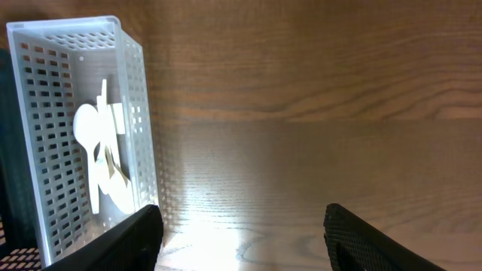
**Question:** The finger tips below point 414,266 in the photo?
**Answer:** No

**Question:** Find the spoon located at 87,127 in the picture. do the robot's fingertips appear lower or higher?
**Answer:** Lower

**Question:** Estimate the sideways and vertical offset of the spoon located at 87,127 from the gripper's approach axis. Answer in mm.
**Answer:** Left 222 millimeters and down 67 millimeters

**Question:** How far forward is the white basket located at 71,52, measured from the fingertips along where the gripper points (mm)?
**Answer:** 288 millimeters

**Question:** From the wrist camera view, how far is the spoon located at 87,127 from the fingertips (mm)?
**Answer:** 343 millimeters

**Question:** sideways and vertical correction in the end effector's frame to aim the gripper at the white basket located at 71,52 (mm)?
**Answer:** Left 240 millimeters and up 34 millimeters

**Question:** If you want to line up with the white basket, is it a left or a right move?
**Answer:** Left

